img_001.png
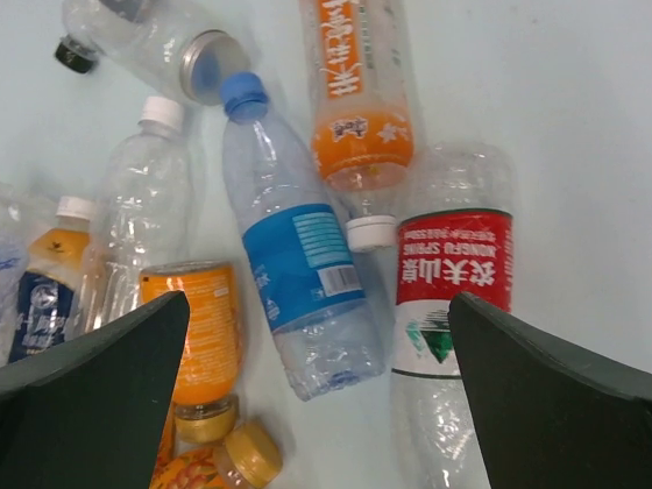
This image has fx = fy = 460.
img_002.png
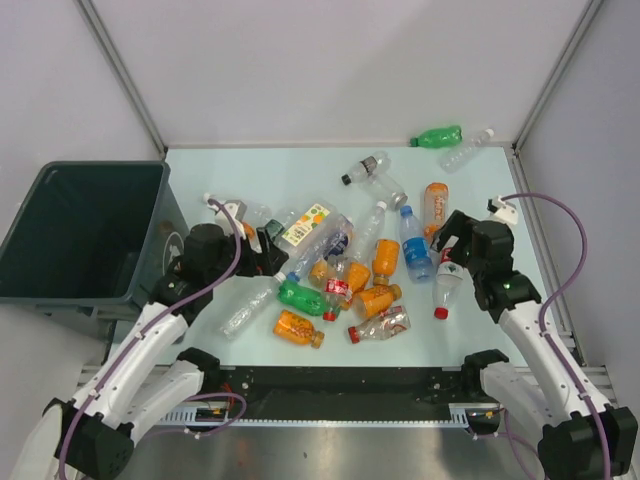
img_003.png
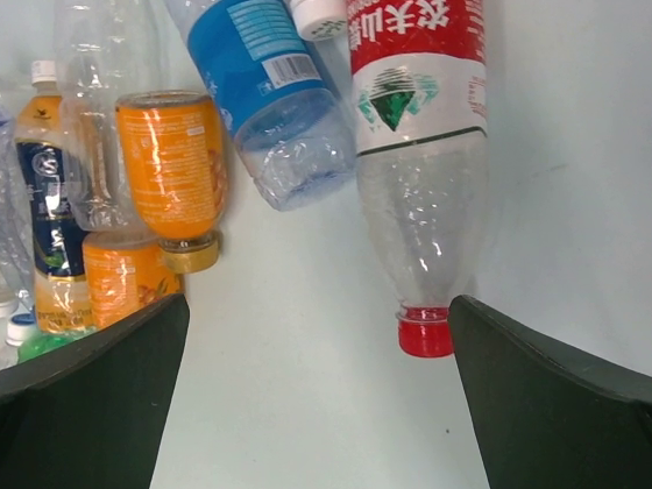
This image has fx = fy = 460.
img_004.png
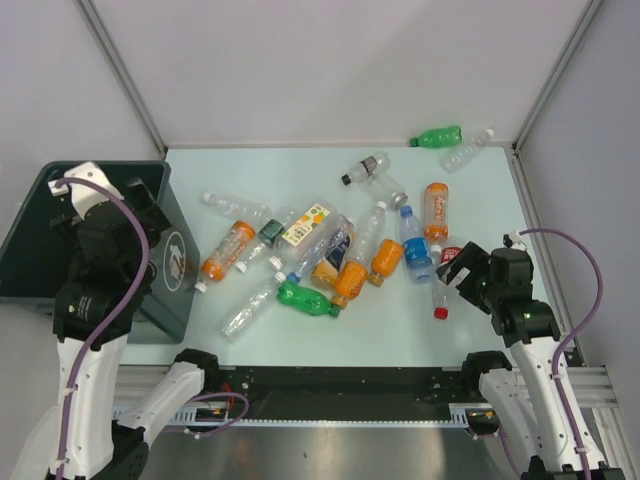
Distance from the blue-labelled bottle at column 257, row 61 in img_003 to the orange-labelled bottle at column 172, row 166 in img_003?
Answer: 8.3 cm
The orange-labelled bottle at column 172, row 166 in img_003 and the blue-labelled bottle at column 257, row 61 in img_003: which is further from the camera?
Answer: The orange-labelled bottle
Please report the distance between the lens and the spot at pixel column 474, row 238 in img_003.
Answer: 21.3 cm
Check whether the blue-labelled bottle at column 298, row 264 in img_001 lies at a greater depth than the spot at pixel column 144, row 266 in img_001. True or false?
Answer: False
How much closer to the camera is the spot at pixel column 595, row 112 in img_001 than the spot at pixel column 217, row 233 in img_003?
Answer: 6.3 cm
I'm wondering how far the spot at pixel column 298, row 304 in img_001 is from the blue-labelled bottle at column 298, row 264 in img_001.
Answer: 2.2 cm
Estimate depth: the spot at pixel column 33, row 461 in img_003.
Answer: 7.0 cm
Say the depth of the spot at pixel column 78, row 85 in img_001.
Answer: 44.2 cm
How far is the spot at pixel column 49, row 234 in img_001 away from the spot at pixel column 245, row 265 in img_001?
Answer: 15.8 cm
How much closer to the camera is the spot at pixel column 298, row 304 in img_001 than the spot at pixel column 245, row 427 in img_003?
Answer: 10.0 cm
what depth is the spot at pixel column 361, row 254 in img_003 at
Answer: 28.3 cm
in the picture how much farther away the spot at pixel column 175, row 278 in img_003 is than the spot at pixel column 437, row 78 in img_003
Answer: 15.5 cm
